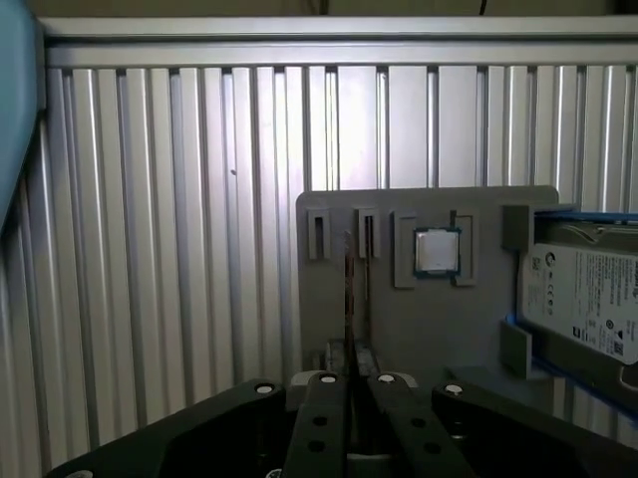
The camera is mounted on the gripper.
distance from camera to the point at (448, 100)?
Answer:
30.3 centimetres
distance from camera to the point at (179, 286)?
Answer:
30.9 centimetres
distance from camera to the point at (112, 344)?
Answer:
31.1 centimetres
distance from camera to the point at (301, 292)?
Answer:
30.5 centimetres
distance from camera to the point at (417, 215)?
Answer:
29.9 centimetres
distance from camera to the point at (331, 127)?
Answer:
30.2 centimetres
